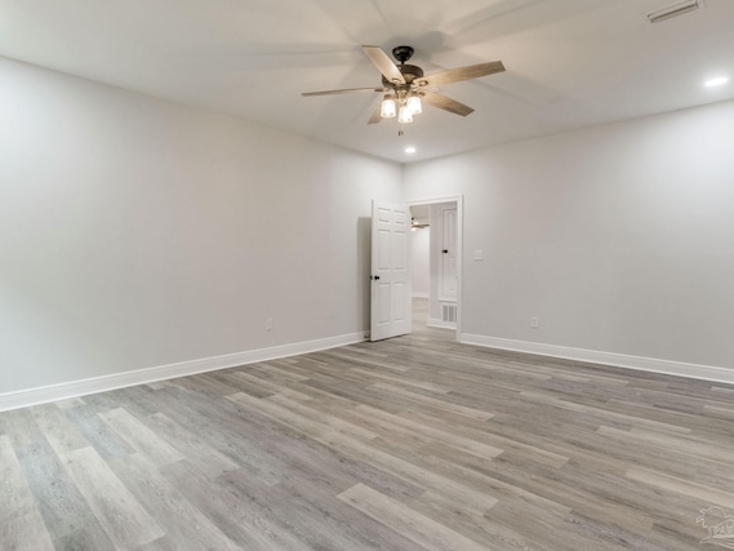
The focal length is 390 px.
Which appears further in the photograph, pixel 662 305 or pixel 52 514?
pixel 662 305

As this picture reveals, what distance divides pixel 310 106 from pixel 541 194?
3.14 meters

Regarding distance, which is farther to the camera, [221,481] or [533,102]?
[533,102]

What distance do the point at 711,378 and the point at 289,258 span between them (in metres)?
4.72

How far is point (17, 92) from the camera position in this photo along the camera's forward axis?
309 cm

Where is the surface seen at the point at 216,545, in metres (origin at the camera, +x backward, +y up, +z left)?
(-1.61, -1.12, 0.63)

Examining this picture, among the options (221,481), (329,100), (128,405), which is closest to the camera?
(221,481)

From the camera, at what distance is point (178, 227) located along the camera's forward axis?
13.0 ft

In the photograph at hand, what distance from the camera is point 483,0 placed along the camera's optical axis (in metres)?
2.41

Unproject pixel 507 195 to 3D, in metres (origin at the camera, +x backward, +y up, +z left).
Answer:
(-5.45, 1.10, -1.93)

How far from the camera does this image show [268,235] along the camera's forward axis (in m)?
4.74

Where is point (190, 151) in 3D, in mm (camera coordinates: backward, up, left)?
(-4039, 1289, 1843)

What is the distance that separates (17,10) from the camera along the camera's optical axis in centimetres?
246

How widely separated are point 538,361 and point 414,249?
822cm

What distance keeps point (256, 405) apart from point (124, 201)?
2.27 meters

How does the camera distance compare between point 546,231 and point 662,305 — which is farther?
point 546,231

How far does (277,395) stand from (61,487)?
1640 millimetres

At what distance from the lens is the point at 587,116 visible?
442 cm

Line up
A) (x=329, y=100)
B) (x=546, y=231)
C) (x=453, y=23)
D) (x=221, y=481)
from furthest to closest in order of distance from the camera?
(x=546, y=231) → (x=329, y=100) → (x=453, y=23) → (x=221, y=481)

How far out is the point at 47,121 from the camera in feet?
10.6

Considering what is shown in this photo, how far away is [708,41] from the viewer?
2.92 m

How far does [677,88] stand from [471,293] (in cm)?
317

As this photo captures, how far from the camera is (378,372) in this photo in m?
4.22
